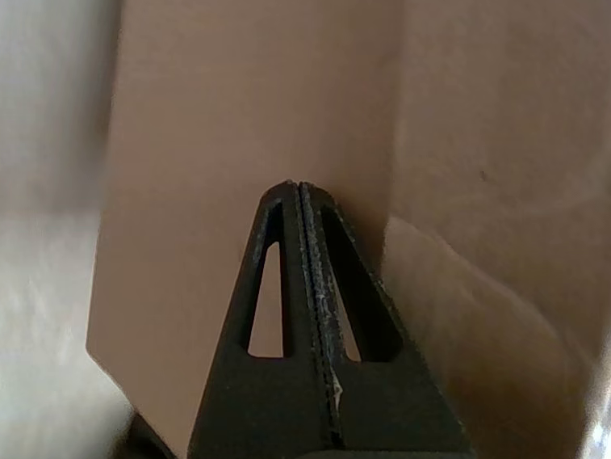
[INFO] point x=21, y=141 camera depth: 20.6 centimetres
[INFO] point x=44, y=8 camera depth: 18.8 centimetres
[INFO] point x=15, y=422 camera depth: 30.2 centimetres
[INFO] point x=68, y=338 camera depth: 29.5 centimetres
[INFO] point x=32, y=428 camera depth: 31.7 centimetres
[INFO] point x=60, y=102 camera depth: 21.0 centimetres
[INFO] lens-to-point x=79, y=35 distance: 20.4 centimetres
